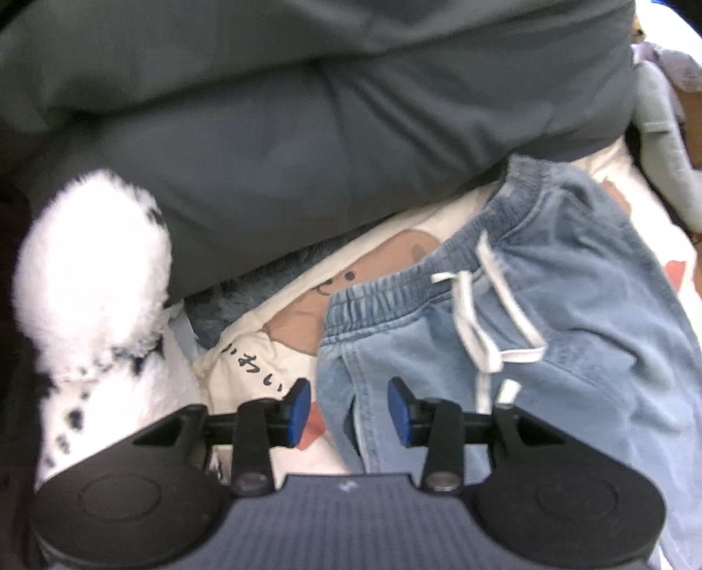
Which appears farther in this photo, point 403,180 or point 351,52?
point 403,180

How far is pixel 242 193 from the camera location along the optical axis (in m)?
0.215

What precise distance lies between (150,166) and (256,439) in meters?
0.192

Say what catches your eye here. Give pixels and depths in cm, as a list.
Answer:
- cream printed sheet (263, 364): 30.0 cm
- white drawstring (464, 311): 25.0 cm
- fluffy white black-spotted plush (91, 272): 12.6 cm
- big grey pillow (306, 131): 21.0 cm

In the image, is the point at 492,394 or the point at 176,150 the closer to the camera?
the point at 176,150

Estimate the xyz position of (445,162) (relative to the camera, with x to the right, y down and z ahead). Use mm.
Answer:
(84, -127, 266)

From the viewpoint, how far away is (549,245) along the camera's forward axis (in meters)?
0.285

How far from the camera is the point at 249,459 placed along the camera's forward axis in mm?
66

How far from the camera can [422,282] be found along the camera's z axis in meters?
0.272

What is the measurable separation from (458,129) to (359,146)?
91 millimetres

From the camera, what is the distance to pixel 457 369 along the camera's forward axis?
10.24 inches

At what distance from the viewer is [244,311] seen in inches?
12.98

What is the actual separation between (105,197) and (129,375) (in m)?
0.104

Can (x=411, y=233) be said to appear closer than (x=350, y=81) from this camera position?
No

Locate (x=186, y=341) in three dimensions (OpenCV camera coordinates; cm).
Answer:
(-17.7, 4.2, 30.6)

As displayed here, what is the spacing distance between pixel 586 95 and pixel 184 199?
0.391 meters

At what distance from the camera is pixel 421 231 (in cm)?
35.6

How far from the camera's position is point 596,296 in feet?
0.881
